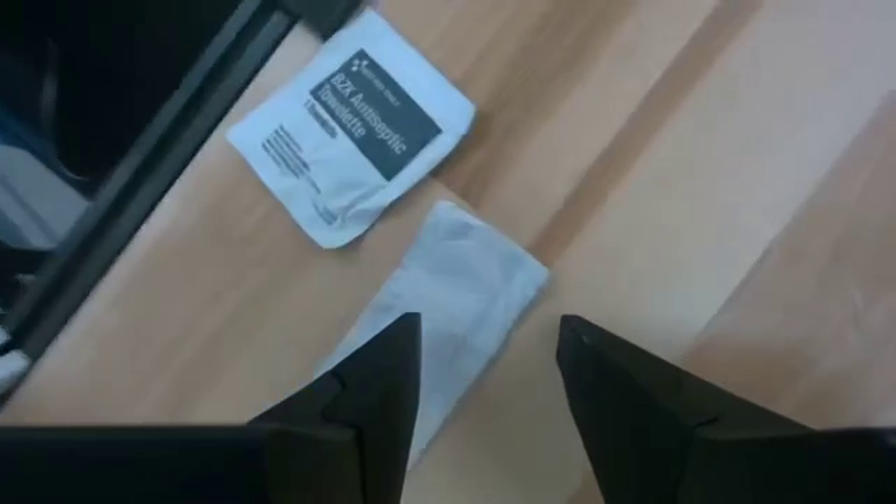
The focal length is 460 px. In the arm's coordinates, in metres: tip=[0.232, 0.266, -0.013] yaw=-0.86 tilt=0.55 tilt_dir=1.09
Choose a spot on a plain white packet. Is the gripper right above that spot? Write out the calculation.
Plain white packet: pixel (448, 315)
Going straight down, the gripper lands at: (495, 333)
Gap right in the image ≈ -0.010 m
Gap up in the image ≈ 0.003 m
Image right, in the arm's axes = (cos(yaw), sin(yaw)) = (cos(-0.86), sin(-0.86)) = (0.652, -0.758)
Image up, in the arm's axes = (-sin(yaw), cos(yaw)) = (0.758, 0.652)
Move = gap right × image right + gap up × image up = -0.010 × (0.652, -0.758) + 0.003 × (0.758, 0.652) = (-0.004, 0.010) m
Target = tip + move = (0.232, 0.266) + (-0.004, 0.010) = (0.228, 0.276) m
Length of the move = √((-0.004)² + 0.010²) = 0.011 m
Lined up (within 0.02 m)? 0.011 < 0.02, so yes
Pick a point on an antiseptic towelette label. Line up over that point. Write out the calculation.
Antiseptic towelette label: pixel (350, 125)
Going straight down, the gripper lands at: (495, 333)
Gap right in the image ≈ -0.035 m
Gap up in the image ≈ 0.051 m
Image right, in the arm's axes = (cos(yaw), sin(yaw)) = (cos(-0.86), sin(-0.86)) = (0.652, -0.758)
Image up, in the arm's axes = (-sin(yaw), cos(yaw)) = (0.758, 0.652)
Move = gap right × image right + gap up × image up = -0.035 × (0.652, -0.758) + 0.051 × (0.758, 0.652) = (0.016, 0.060) m
Target = tip + move = (0.232, 0.266) + (0.016, 0.060) = (0.248, 0.326) m
Length of the move = √(0.016² + 0.060²) = 0.062 m
Lined up before moving (within 0.02 m)? 0.062 ≥ 0.02, so no
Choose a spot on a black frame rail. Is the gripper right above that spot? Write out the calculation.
Black frame rail: pixel (126, 182)
Going straight down, the gripper lands at: (495, 333)
Gap right in the image ≈ -0.105 m
Gap up in the image ≈ 0.042 m
Image right, in the arm's axes = (cos(yaw), sin(yaw)) = (cos(-0.86), sin(-0.86)) = (0.652, -0.758)
Image up, in the arm's axes = (-sin(yaw), cos(yaw)) = (0.758, 0.652)
Move = gap right × image right + gap up × image up = -0.105 × (0.652, -0.758) + 0.042 × (0.758, 0.652) = (-0.037, 0.107) m
Target = tip + move = (0.232, 0.266) + (-0.037, 0.107) = (0.195, 0.373) m
Length of the move = √((-0.037)² + 0.107²) = 0.113 m
Lined up (within 0.02 m)? 0.113 ≥ 0.02, so no
